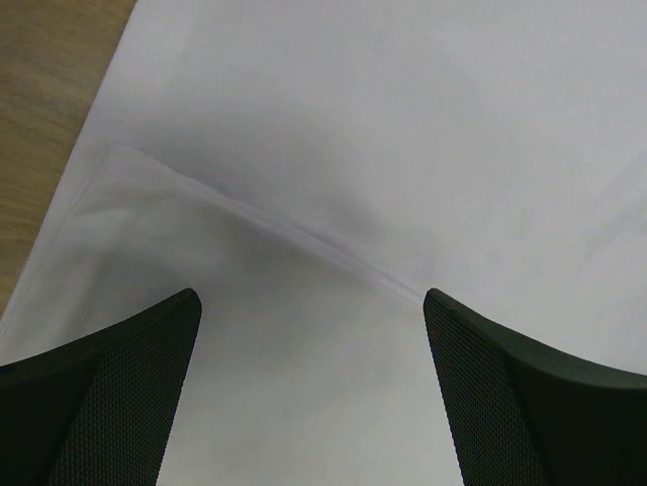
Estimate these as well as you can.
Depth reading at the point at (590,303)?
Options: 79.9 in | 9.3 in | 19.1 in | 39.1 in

9.3 in

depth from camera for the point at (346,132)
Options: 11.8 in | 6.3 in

6.3 in

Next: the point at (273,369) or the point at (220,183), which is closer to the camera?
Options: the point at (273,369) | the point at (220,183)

the point at (220,183)

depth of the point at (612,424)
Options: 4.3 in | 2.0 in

2.0 in

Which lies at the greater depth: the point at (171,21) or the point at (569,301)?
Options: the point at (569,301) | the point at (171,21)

the point at (569,301)

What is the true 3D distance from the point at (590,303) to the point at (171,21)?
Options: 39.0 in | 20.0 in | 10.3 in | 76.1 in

10.3 in

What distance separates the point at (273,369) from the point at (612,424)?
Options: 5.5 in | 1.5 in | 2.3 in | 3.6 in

5.5 in

